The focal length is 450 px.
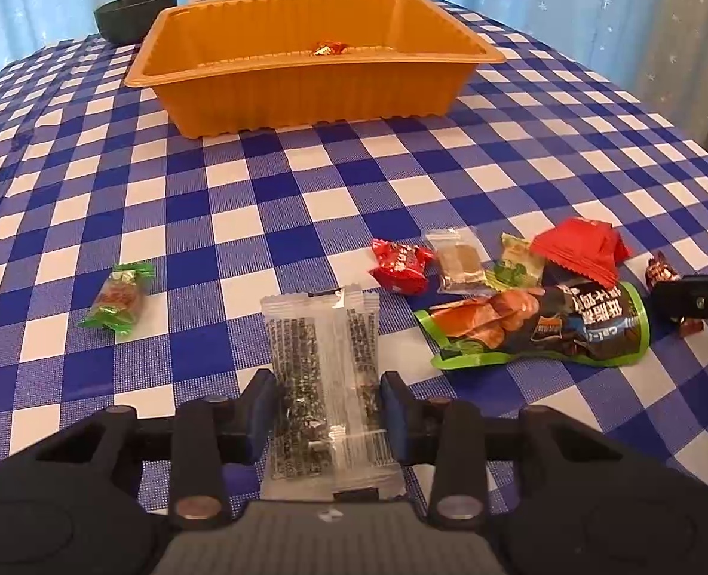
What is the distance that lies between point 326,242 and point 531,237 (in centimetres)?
12.1

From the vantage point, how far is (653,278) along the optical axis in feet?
0.690

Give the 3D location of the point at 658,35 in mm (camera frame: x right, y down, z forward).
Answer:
(823, -653, 836)

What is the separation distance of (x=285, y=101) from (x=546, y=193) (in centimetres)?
19.4

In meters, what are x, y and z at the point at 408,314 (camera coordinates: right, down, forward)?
(0.026, 0.013, 0.210)

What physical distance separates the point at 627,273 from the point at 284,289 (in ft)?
0.655

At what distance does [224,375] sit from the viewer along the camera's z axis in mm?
185

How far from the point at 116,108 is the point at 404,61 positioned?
0.894ft

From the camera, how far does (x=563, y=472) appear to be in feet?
0.220

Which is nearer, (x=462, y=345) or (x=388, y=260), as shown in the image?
(x=462, y=345)

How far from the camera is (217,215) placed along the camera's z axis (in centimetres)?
25.5

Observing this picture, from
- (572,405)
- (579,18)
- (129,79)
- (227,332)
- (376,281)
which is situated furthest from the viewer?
(579,18)

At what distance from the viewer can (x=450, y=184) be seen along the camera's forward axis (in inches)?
11.10

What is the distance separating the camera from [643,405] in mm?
174

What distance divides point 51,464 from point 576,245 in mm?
229

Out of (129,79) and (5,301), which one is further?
(129,79)

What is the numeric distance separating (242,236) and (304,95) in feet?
0.396

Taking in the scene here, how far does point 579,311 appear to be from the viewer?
0.188 meters

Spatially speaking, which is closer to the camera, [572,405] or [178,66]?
[572,405]

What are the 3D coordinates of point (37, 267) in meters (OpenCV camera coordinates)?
(-0.191, -0.011, 0.221)

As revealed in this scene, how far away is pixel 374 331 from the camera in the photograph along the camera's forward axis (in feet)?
0.537

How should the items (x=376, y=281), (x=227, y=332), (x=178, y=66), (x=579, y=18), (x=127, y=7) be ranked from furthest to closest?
(x=579, y=18) → (x=127, y=7) → (x=178, y=66) → (x=376, y=281) → (x=227, y=332)

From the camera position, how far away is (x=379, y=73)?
0.945 feet
